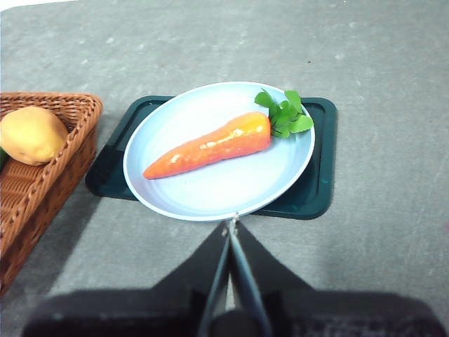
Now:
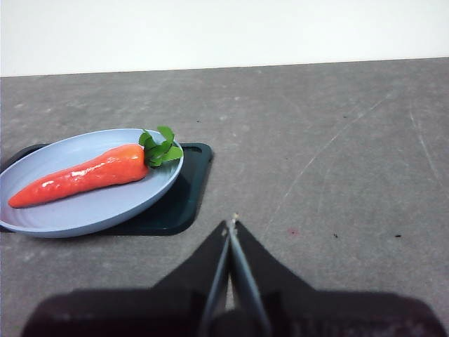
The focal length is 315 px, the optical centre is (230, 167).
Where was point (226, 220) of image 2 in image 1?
[368, 205]
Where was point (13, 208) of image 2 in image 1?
[148, 179]
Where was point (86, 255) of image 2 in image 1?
hidden
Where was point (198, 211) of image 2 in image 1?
[333, 191]
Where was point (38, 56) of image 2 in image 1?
out of view
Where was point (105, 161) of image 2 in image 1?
[232, 134]
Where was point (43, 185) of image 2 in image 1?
[174, 159]
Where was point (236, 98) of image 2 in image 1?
[350, 24]
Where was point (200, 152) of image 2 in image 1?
[323, 111]
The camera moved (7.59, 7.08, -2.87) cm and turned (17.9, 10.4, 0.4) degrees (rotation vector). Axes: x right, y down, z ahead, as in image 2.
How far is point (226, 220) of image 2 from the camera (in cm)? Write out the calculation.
Same point in image 1: (368, 205)
Lens distortion: small
Without the rotation = (368, 205) rotated by (-17.9, -10.4, -0.4) degrees = (313, 306)
Parallax in x = 313 - 226 = 87 px
Pixels from centre = 313 - 230 = 83 px
Depth = (focal length * move right - pixels from centre * move ahead) / parallax = (315 * 7.59 - 83 * (-2.87)) / 87 = (2390.85 - (-238.21)) / 87 = 2629.06 / 87 = 30.2 cm
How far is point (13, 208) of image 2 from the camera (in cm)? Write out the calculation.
Same point in image 1: (148, 179)
Lens distortion: small
Without the rotation = (148, 179) rotated by (-17.9, -10.4, -0.4) degrees = (75, 288)
Parallax in y = 288 - 208 = 80 px
Pixels from centre = 288 - 167 = 121 px
Depth = (focal length * move down - pixels from centre * move ahead) / parallax = (315 * 7.08 - 121 * (-2.87)) / 80 = (2230.2 - (-347.27)) / 80 = 2577.47 / 80 = 32.2 cm
